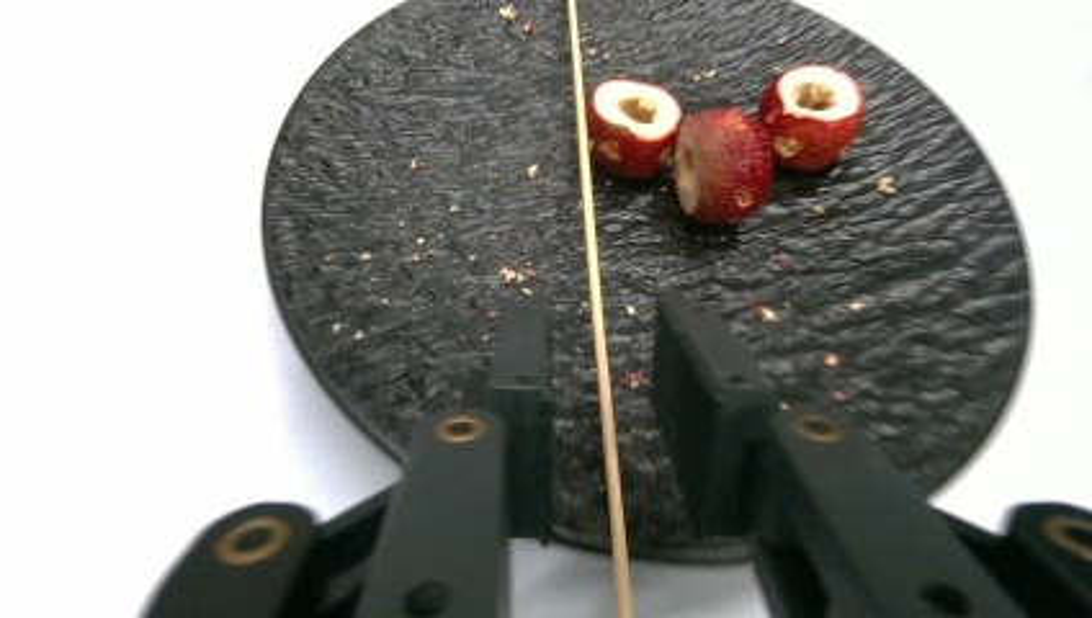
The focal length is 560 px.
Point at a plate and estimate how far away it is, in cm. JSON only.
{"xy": [866, 281], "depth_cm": 15.3}
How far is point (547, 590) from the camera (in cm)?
12.2
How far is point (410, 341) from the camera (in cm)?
13.1
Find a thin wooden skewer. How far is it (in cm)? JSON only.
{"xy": [619, 552], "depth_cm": 10.5}
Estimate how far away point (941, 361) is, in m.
0.136
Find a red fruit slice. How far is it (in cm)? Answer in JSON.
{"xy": [722, 148], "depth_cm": 14.5}
